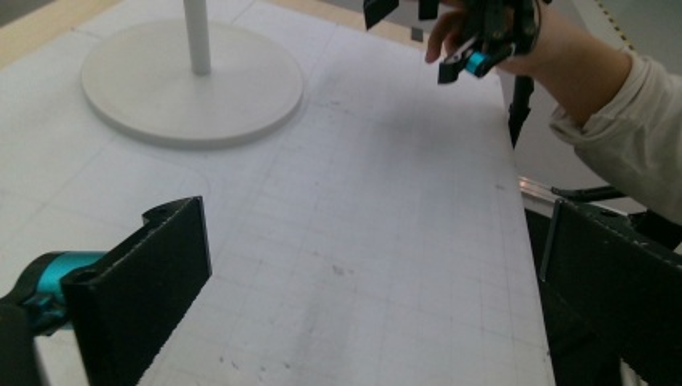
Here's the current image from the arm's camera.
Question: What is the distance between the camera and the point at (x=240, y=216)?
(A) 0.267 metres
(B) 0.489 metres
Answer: (A) 0.267 metres

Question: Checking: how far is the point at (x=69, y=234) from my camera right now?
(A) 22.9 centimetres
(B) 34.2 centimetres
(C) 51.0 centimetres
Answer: (A) 22.9 centimetres

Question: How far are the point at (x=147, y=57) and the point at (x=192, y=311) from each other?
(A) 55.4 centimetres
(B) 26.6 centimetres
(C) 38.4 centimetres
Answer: (B) 26.6 centimetres

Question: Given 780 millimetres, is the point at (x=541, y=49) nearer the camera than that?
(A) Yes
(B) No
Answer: (A) Yes

